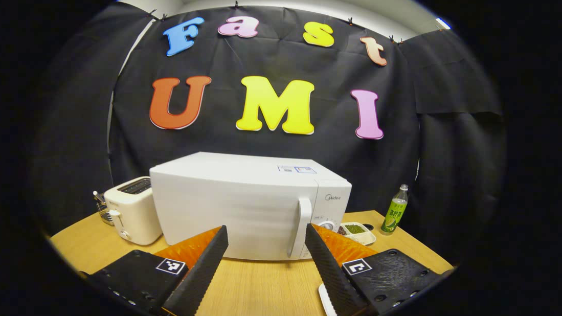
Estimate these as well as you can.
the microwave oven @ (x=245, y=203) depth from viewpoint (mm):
263
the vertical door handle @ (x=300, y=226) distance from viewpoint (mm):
256
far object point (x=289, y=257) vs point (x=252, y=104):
point (x=252, y=104)
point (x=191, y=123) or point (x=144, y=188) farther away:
point (x=191, y=123)
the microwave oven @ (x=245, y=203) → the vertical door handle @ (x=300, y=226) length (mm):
104
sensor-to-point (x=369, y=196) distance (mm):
725
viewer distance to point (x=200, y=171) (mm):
271
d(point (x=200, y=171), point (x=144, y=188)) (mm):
205
